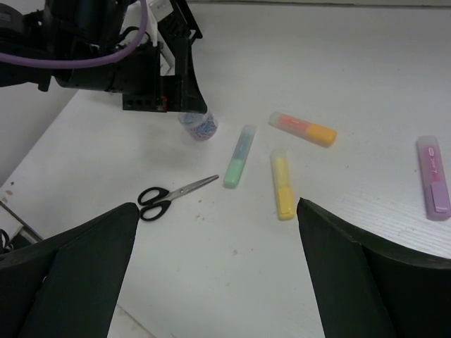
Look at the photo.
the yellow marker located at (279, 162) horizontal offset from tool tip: 9 cm right
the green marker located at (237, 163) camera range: 48 cm
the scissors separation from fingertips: 37 cm
